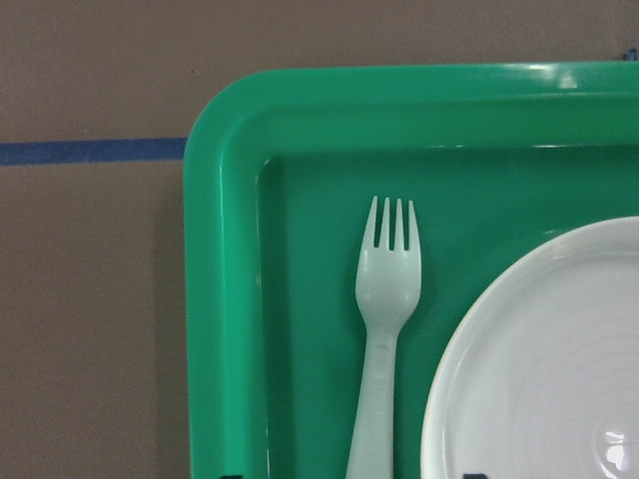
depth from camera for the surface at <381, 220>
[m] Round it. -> I'd estimate 0.20 m.
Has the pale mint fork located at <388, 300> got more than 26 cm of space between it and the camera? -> No.
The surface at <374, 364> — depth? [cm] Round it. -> Maybe 19 cm.
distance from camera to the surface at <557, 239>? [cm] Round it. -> I'd estimate 18 cm.
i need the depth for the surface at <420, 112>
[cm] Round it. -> Around 18 cm.
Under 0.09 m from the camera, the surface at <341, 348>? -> No.
